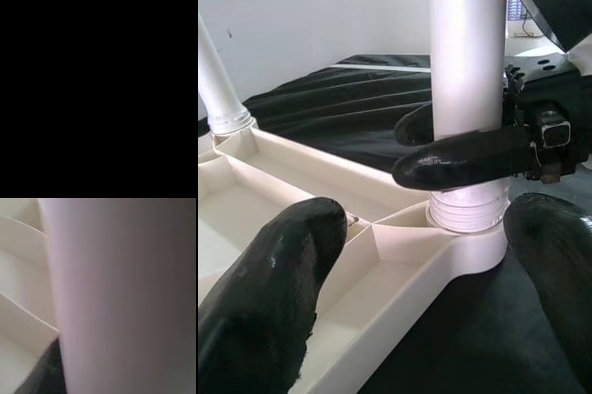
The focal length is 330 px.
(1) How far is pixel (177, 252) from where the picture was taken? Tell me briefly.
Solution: The depth at pixel (177, 252) is 1.8 in.
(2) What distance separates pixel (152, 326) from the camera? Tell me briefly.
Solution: Pixel (152, 326) is at a depth of 2.0 in.
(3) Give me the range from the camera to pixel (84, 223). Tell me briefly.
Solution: From the lens, pixel (84, 223) is about 2.0 in away.
